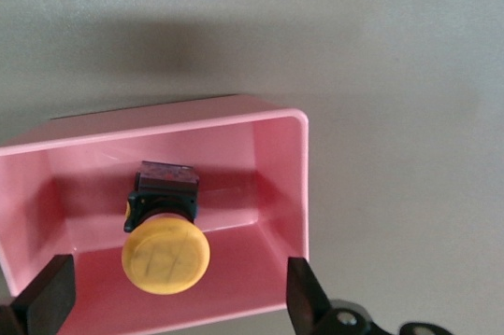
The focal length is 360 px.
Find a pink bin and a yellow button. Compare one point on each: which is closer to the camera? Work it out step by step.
Pink bin: pixel (50, 189), depth ~ 21.5 cm
Yellow button: pixel (166, 249), depth ~ 15.6 cm
Comparison: 15.6 < 21.5
Answer: yellow button
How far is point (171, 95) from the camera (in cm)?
21.9
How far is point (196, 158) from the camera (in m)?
0.232
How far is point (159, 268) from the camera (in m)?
0.159
